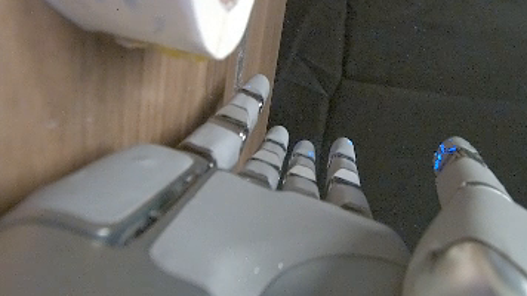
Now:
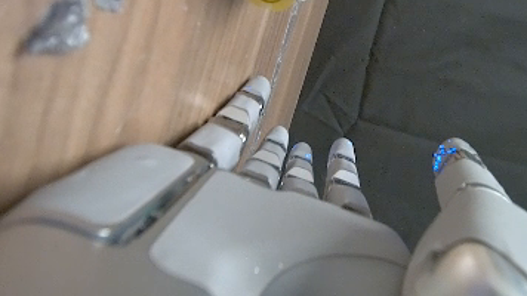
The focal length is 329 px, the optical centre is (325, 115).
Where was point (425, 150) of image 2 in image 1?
[414, 102]
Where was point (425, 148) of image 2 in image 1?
[414, 100]
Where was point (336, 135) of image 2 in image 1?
[323, 101]
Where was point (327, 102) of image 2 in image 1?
[308, 66]
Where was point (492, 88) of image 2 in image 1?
[480, 25]
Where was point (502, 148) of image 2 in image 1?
[493, 87]
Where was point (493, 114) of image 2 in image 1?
[483, 53]
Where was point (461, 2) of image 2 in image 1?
out of view
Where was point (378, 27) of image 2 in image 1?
out of view
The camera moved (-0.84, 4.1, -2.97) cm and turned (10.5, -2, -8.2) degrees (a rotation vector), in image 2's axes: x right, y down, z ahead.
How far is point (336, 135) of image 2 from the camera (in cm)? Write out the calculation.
In image 1: (323, 101)
Lens distortion: small
Corrected for the turn = (323, 101) rotated by (-10.5, 2, 8.2) degrees = (332, 162)
Disparity in y = 162 − 135 = 27 px
Pixels from centre = 162 − 115 = 47 px
Depth = (focal length × move down − pixels from centre × move ahead) / disparity = (329 × 4.1 − 47 × (-2.97)) / 27 = (1348.9 − (-139.59)) / 27 = 1488.49 / 27 = 55.1 cm
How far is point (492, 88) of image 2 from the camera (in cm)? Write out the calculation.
In image 1: (480, 25)
Lens distortion: small, but non-square pixels can throw off triangulation
Estimated depth ≈ 50.9 cm
